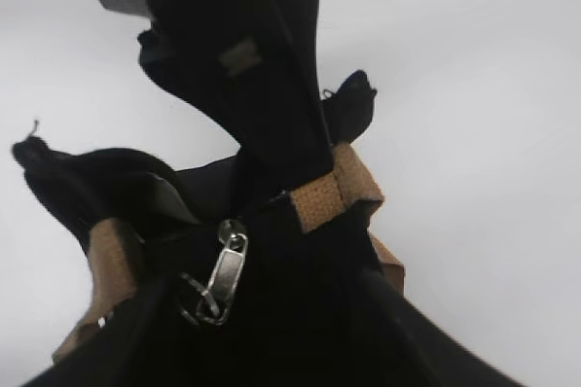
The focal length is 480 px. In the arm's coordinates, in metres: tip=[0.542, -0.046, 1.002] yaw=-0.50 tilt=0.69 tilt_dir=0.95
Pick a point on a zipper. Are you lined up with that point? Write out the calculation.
Zipper: at (226, 270)
Where the gripper would land if lowered vertically: (256, 318)
Error right in the picture ~ -0.010 m
Error up in the picture ~ 0.014 m
Picture right, in the arm's axes = (cos(yaw), sin(yaw)) = (cos(-0.50), sin(-0.50)) = (0.878, -0.479)
Picture up, in the arm's axes = (-sin(yaw), cos(yaw)) = (0.479, 0.878)
Move = error right * picture right + error up * picture up = -0.010 * (0.878, -0.479) + 0.014 * (0.479, 0.878) = (-0.002, 0.017) m
Goal = tip + move = (0.542, -0.046) + (-0.002, 0.017) = (0.540, -0.029) m
Distance to move = sqrt((-0.002)**2 + 0.017**2) = 0.017 m
Lined up (within 0.02 m)? 0.017 < 0.02, so yes
